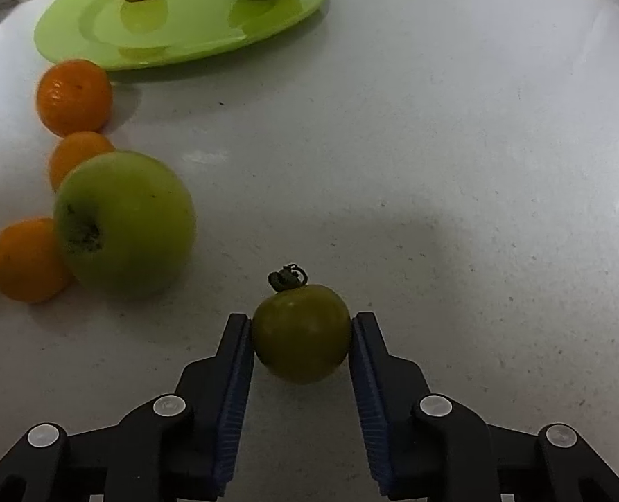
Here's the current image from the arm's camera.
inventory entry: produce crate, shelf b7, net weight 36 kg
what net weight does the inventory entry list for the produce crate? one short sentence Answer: the crate's net weight is listed as 36 kg.
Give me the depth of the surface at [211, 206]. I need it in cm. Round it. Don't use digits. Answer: seventeen centimetres
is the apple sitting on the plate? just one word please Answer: no
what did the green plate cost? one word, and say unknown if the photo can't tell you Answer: unknown
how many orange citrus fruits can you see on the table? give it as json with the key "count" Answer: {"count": 3}
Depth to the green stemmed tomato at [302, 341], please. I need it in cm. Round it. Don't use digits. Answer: eleven centimetres
